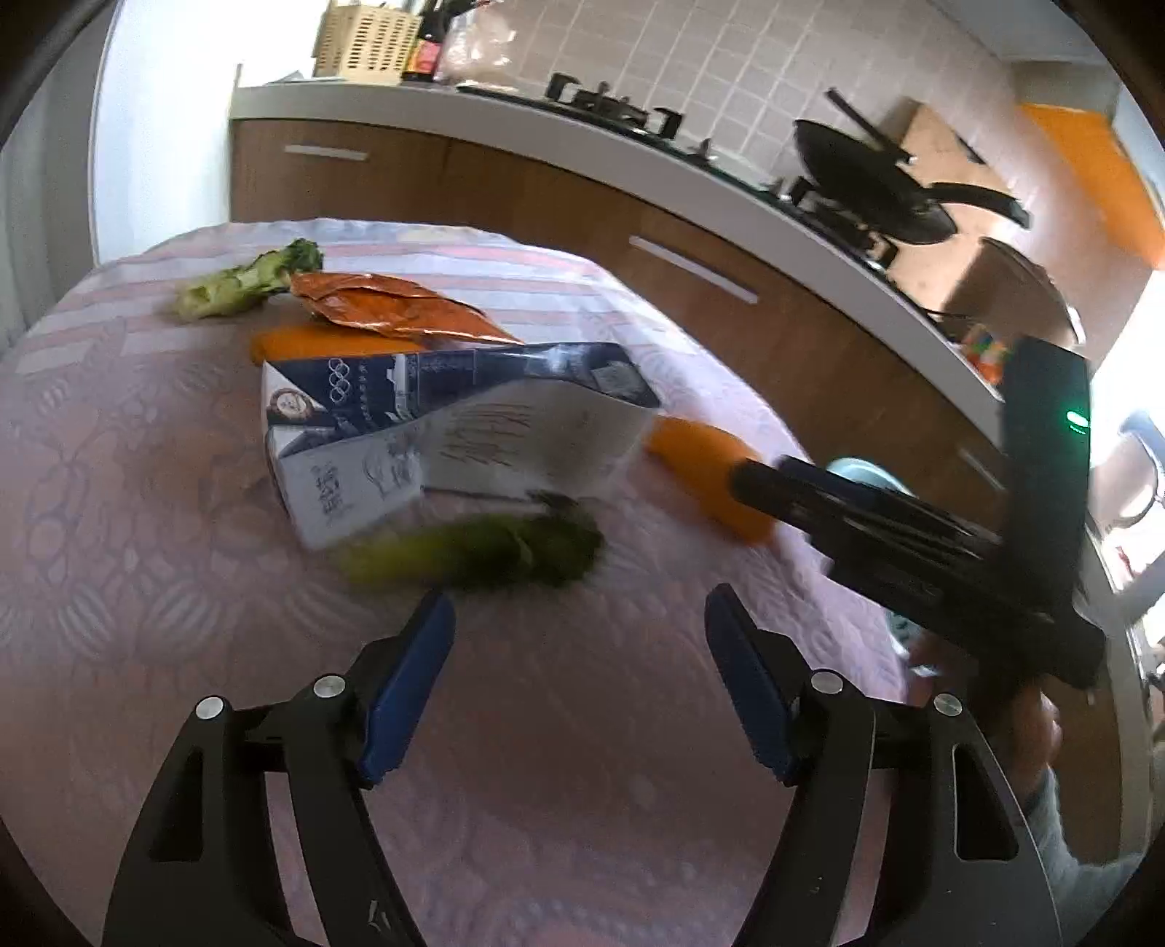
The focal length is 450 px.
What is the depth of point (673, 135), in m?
0.537
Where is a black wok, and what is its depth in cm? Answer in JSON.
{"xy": [870, 196], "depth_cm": 43.4}
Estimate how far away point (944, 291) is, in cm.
70.1
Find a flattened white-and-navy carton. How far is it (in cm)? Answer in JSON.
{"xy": [444, 430], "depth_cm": 13.3}
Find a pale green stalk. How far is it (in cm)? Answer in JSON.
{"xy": [243, 280], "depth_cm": 15.8}
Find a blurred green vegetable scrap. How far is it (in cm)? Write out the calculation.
Position in the image: (478, 549)
Opposite edges: (468, 515), (473, 591)
Size in the image = √((473 - 468)² + (591 - 515)²) = 76 px
Real size ≈ 2.6 cm
Distance from the camera = focal length × real size / size in the image = 450 × 2.6 / 76 = 15.4 cm
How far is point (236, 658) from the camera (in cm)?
9.4
